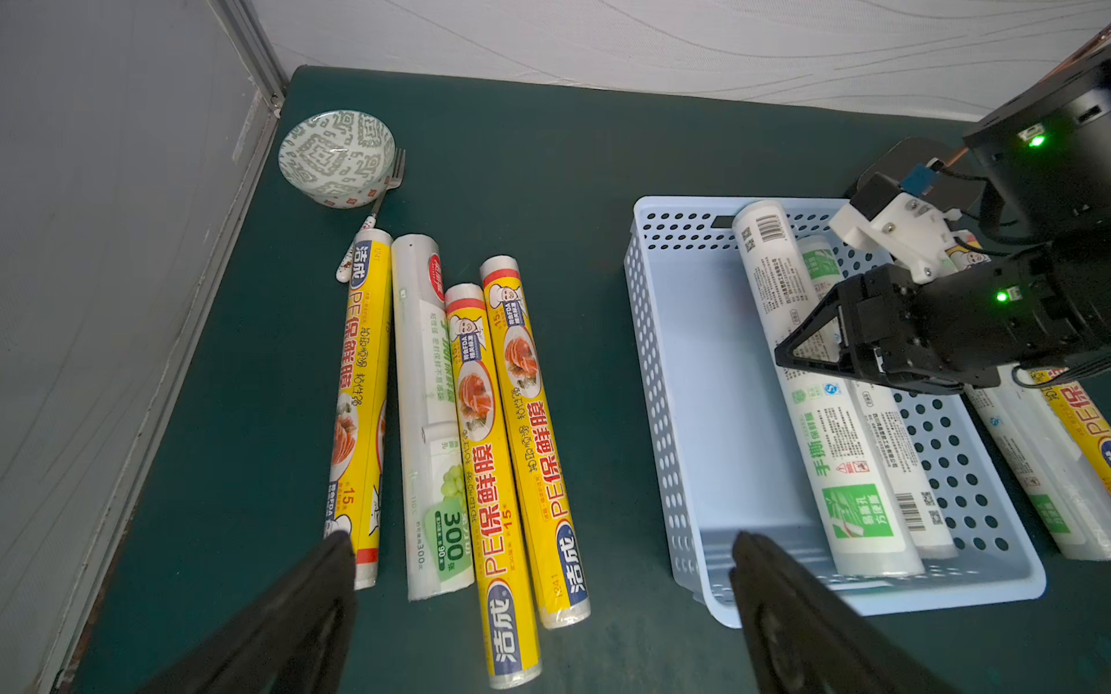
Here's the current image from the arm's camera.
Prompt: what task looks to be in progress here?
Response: A robot gripper is moving a packaged roll into or out of a basket, apparently sorting the rolls.

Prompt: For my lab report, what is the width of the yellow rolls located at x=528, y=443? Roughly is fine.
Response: The yellow rolls located at x=528, y=443: about 4 centimetres.

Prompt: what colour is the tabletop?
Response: The tabletop is dark green.

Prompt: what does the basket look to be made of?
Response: Perforated plastic

